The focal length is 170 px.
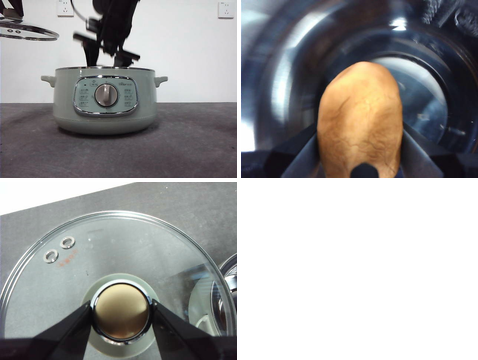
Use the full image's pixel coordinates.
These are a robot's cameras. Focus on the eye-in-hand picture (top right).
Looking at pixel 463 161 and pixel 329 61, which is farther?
pixel 329 61

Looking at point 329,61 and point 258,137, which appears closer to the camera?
point 258,137

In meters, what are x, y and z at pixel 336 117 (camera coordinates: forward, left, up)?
(0.087, 0.014, -0.015)

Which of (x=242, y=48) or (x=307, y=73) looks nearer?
(x=242, y=48)

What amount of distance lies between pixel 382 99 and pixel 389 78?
0.067ft

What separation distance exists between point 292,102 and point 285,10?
78 mm

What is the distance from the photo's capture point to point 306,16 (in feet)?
0.424

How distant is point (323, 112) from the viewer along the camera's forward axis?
0.091 metres

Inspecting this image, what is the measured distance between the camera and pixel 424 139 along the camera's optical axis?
0.096 metres

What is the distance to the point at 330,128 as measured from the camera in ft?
0.287

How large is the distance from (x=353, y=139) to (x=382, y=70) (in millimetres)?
45

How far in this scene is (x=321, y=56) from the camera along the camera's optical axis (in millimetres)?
165

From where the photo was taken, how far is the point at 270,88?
0.138m

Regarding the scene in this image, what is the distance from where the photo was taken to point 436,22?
151 mm

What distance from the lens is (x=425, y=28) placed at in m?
0.163

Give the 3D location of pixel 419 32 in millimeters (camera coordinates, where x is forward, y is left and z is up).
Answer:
(171, -58, 57)

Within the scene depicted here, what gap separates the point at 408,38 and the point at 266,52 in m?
0.137
